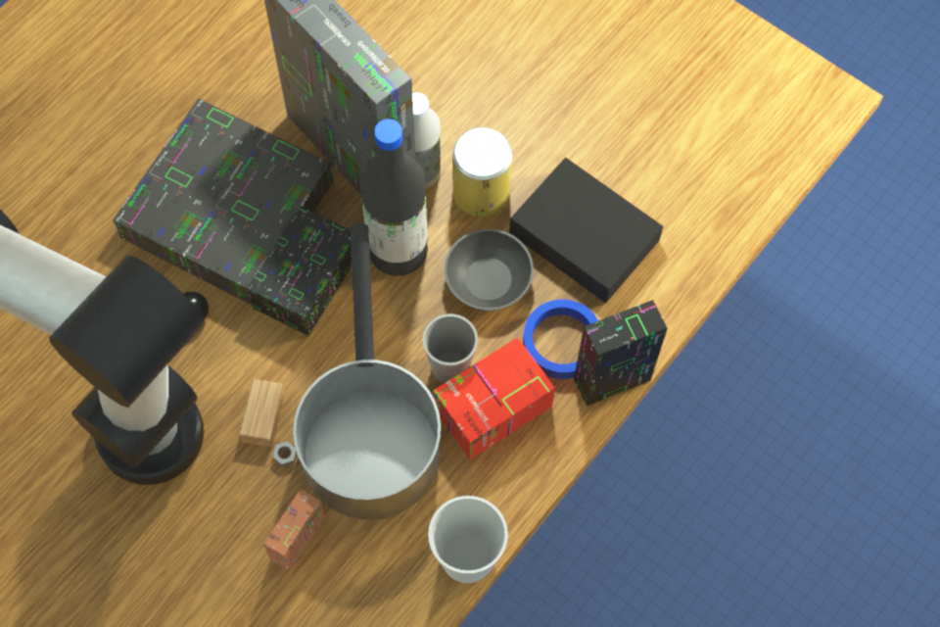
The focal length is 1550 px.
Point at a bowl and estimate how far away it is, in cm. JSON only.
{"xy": [489, 269], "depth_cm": 196.8}
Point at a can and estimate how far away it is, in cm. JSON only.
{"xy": [482, 171], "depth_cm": 190.3}
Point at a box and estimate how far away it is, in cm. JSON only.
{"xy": [619, 352], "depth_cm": 176.4}
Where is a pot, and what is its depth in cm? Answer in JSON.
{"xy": [367, 421], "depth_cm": 188.7}
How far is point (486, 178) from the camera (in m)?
1.903
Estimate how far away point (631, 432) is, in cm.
277.7
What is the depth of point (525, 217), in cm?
195.3
